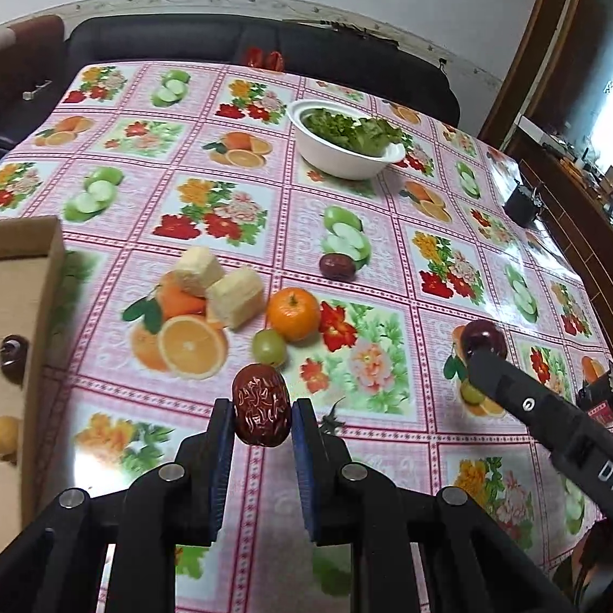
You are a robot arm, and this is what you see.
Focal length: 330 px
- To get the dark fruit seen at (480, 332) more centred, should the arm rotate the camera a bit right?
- Yes
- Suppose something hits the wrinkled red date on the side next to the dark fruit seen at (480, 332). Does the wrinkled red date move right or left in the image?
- Left
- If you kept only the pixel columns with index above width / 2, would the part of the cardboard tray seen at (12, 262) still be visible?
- No
